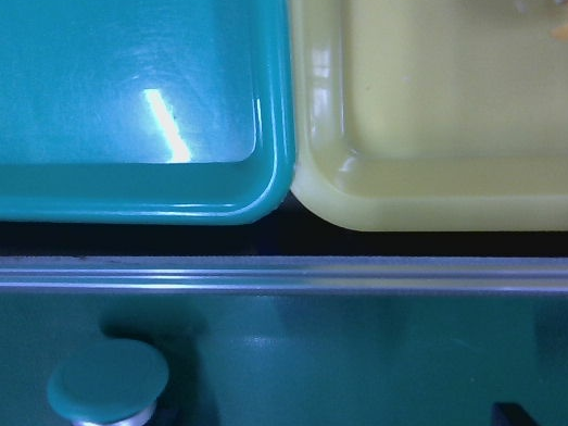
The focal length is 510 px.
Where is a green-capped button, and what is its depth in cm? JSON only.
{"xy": [115, 377], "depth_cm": 19.0}
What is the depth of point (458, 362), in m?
0.173
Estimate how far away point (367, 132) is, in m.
0.214
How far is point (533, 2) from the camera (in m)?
0.189
